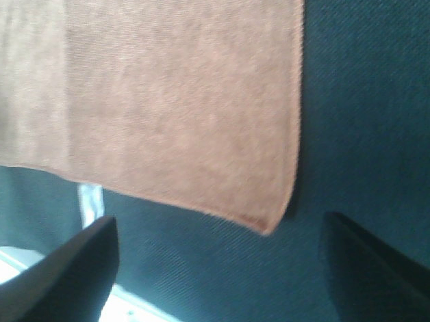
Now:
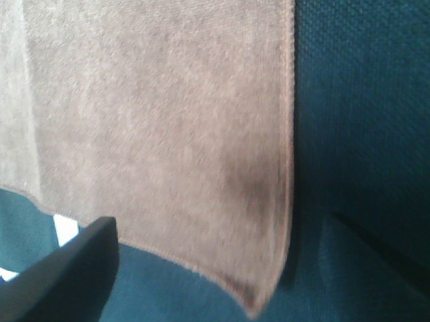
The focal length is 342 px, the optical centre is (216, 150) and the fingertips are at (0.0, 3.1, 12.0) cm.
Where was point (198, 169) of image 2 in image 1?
[220, 132]
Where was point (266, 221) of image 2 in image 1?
[276, 168]
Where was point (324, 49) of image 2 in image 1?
[326, 35]
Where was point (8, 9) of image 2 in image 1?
[42, 4]
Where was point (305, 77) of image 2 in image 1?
[311, 55]
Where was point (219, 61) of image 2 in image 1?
[243, 45]
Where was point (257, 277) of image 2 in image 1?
[267, 211]
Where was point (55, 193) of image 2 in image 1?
[82, 163]
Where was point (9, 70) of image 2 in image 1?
[40, 57]
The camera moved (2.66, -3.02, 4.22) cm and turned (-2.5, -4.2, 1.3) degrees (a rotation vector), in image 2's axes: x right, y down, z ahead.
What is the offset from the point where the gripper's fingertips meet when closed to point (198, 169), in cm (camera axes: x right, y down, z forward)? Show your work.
Match in image 1: (220, 132)
Lens distortion: small
Corrected for the turn = (220, 132) rotated by (2.5, 4.2, -1.3) degrees = (245, 117)
Disparity in y = 117 - 169 = -52 px
Pixels from centre = 117 - 150 = -33 px
Depth = (focal length * move down - pixels from centre * move ahead) / disparity = (342 * (-3.02) - (-33) * 4.22) / (-52) = (-1032.84 - (-139.26)) / (-52) = -893.58 / (-52) = 17.2 cm
Right of the camera = (x - centre x) * depth / focal length = (198 - 216) * 17.2 / 342 = -0.9 cm
Down from the camera = (y - centre y) * depth / focal length = (169 - 150) * 17.2 / 342 = 1.0 cm
Offset = (right, down, depth) - fingertips = (-0.9, 1.0, 17.2) - (0.0, 3.1, 12.0) = (-0.9, -2.1, 5.2) cm
Between the fingers? no
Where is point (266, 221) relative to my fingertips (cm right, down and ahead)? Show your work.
Match in image 1: (276, 168)
Lens distortion: small
Corrected for the turn = (276, 168) rotated by (2.5, 4.2, -1.3) degrees = (302, 152)
Disparity in y = 152 - 221 = -69 px
Pixels from centre = 152 - 150 = 2 px
Depth = (focal length * move down - pixels from centre * move ahead) / disparity = (342 * (-3.02) - 2 * 4.22) / (-69) = (-1032.84 - 8.44) / (-69) = -1041.28 / (-69) = 15.1 cm
Right of the camera = (x - centre x) * depth / focal length = (266 - 216) * 15.1 / 342 = 2.2 cm
Down from the camera = (y - centre y) * depth / focal length = (221 - 150) * 15.1 / 342 = 3.1 cm
Offset = (right, down, depth) - fingertips = (2.2, 3.1, 15.1) - (0.0, 3.1, 12.0) = (2.2, 0.0, 3.1) cm
Between the fingers? no
